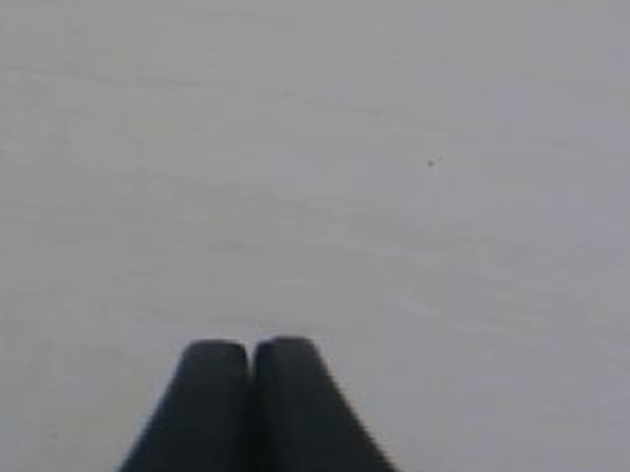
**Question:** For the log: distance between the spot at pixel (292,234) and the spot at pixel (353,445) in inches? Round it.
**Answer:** ~8 in

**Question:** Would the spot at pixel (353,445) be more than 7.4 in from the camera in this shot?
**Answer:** nope

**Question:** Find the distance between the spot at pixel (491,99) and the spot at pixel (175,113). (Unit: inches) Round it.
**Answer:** ~3 in

